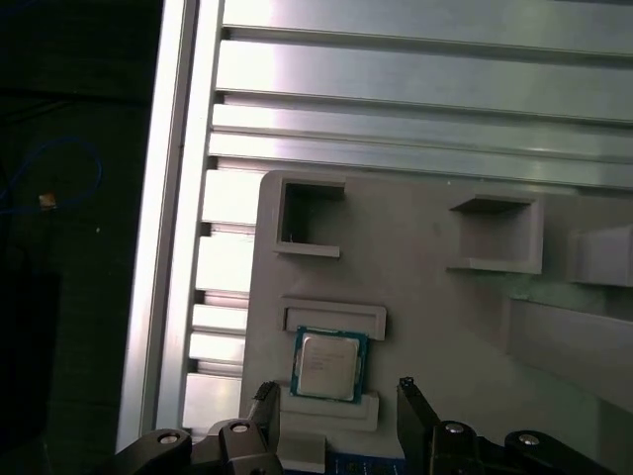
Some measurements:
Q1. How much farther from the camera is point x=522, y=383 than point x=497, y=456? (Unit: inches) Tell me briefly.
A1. Estimated 4.4 inches.

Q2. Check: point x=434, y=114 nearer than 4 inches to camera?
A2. no

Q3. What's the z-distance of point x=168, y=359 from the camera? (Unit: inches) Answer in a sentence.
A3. The depth is 9.0 inches.

